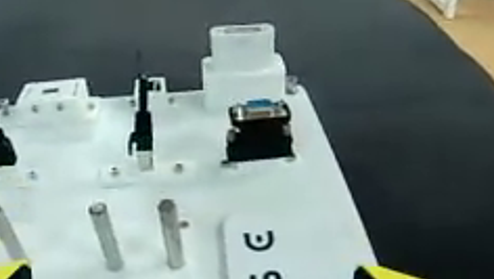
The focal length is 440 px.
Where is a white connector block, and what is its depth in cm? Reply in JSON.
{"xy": [245, 68], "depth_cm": 30.9}
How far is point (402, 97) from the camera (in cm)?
32.4
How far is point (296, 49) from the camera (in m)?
0.408
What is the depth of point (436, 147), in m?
0.270
